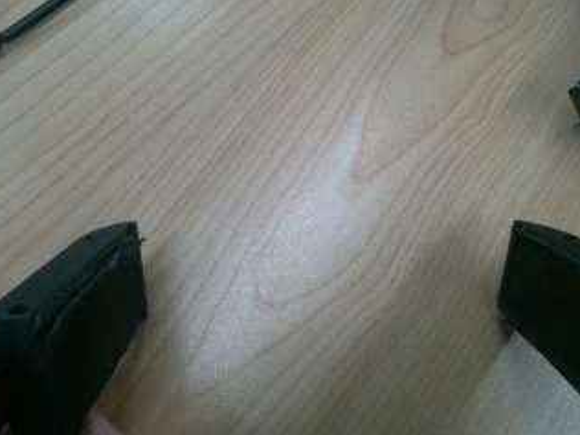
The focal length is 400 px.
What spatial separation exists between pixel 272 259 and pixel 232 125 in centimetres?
4.3

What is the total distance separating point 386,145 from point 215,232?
0.056 meters

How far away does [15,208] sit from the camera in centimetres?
10.9

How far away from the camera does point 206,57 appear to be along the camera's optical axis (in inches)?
5.09

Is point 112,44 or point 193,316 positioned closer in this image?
point 193,316

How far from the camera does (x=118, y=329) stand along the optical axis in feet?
0.248

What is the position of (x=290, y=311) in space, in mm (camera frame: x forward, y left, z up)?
(101, 0, -24)

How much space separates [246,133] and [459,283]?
2.87 inches

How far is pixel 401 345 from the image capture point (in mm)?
99

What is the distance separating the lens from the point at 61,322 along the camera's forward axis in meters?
0.059

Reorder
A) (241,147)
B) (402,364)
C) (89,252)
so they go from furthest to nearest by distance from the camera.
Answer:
1. (241,147)
2. (402,364)
3. (89,252)

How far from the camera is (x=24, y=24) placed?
0.130 m

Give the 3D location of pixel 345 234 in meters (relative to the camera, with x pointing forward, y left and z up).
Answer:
(0.109, -0.015, -0.004)

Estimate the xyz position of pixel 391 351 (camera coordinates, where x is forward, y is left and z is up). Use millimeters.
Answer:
(98, -25, -33)

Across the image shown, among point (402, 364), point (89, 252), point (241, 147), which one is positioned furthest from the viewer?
point (241, 147)

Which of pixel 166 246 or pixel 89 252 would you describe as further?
pixel 166 246

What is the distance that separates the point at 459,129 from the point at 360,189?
0.038 m

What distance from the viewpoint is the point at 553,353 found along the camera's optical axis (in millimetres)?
76

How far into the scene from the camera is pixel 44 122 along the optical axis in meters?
0.119

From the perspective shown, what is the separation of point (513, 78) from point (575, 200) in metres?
0.044

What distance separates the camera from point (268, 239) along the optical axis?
0.352 ft

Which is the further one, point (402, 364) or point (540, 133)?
point (540, 133)

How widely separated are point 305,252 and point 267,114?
4.5 centimetres
